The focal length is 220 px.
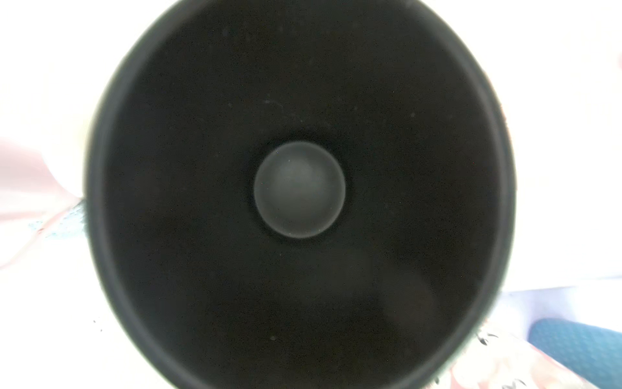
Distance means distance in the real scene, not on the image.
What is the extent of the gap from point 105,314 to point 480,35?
0.454 metres

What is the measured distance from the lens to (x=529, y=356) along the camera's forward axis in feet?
0.433

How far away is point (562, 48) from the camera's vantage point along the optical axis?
21.9 cm

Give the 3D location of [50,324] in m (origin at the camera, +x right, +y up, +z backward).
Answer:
(-0.251, -0.124, -0.213)

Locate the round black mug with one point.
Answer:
(300, 188)

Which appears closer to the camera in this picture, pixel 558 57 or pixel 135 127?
pixel 135 127

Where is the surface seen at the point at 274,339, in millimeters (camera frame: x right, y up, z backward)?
(-11, -45, -69)

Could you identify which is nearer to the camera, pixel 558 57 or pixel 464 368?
pixel 464 368

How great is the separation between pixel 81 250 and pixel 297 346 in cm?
26.6

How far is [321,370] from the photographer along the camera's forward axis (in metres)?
0.060

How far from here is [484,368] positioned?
0.133 meters

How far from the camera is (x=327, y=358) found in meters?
0.064

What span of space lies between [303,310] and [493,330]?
0.512ft

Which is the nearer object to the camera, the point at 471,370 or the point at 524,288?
the point at 471,370

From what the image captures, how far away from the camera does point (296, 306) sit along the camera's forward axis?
0.282ft

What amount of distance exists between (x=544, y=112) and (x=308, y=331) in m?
0.296

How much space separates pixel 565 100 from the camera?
0.709ft

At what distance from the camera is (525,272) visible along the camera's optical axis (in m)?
0.209
